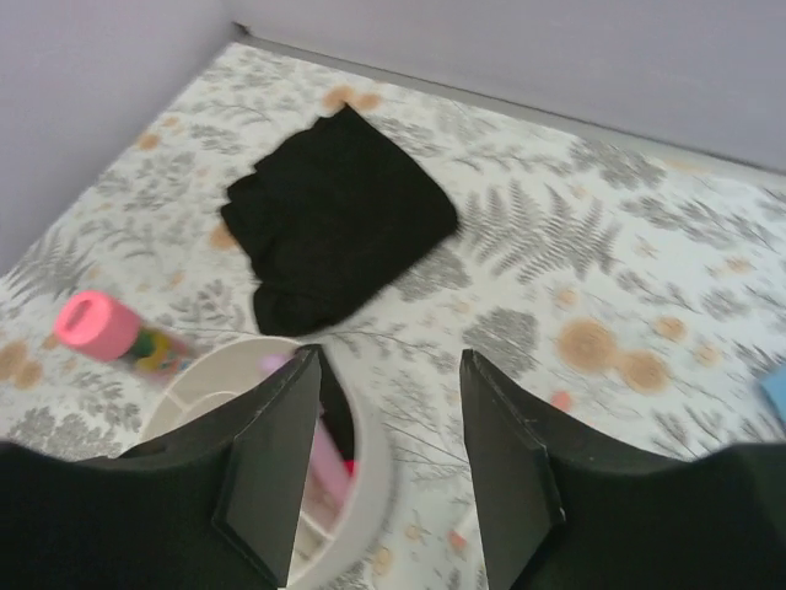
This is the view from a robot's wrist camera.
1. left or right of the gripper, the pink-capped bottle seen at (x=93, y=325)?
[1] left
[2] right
1
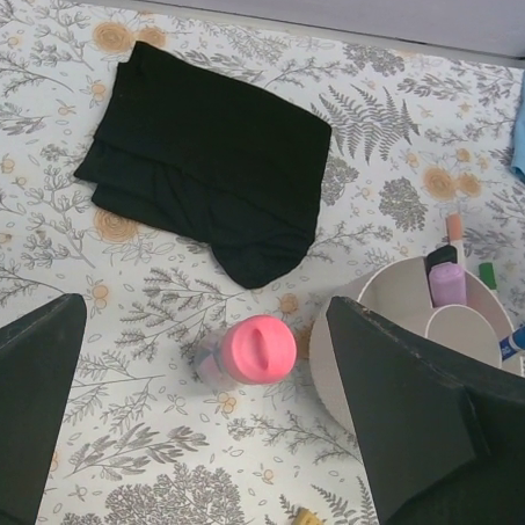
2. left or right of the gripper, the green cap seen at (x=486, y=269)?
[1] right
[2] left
1
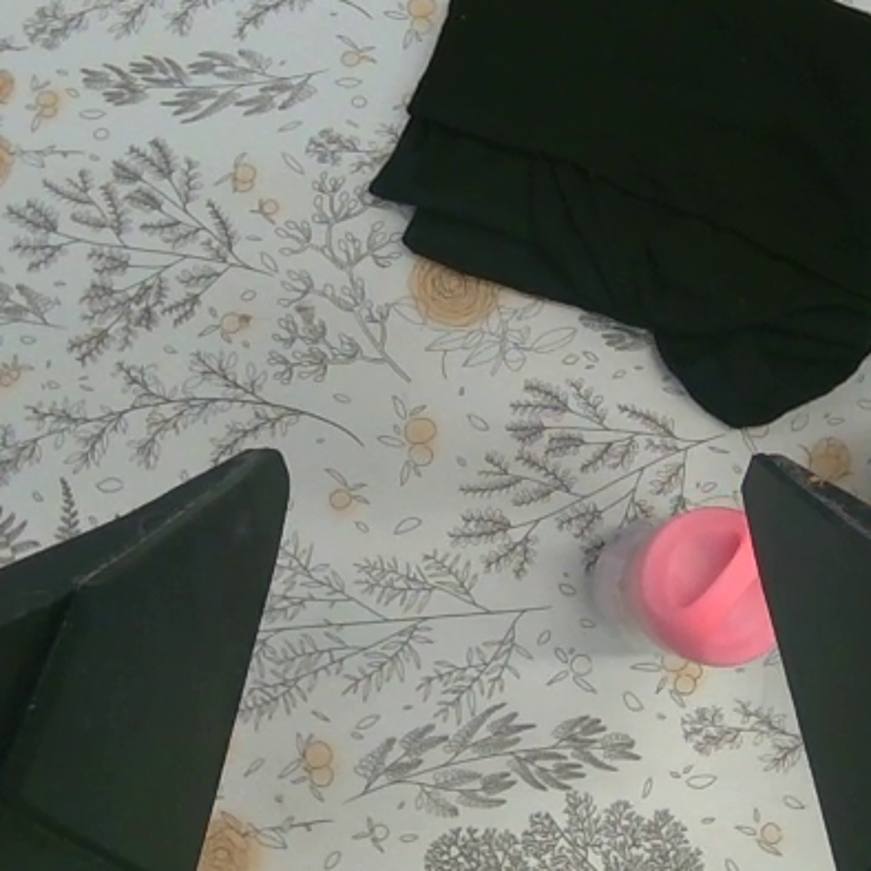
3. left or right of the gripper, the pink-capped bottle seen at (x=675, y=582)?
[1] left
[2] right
2
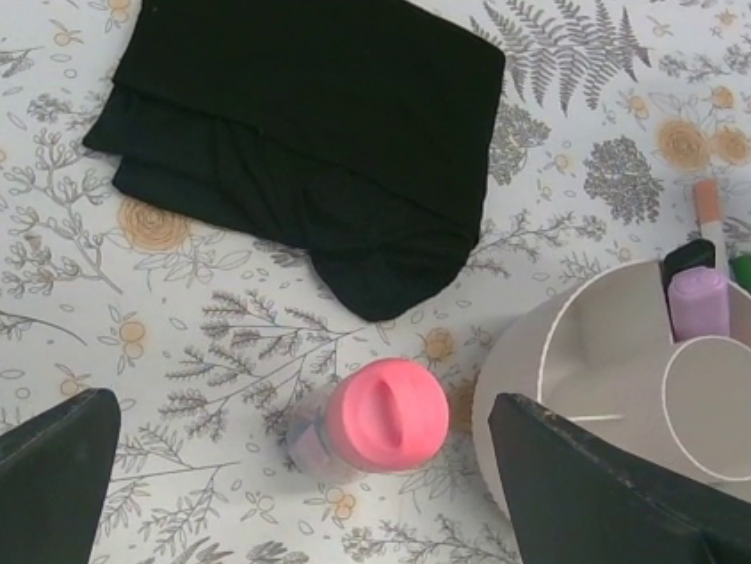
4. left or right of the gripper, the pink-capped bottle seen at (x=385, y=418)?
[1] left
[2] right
2
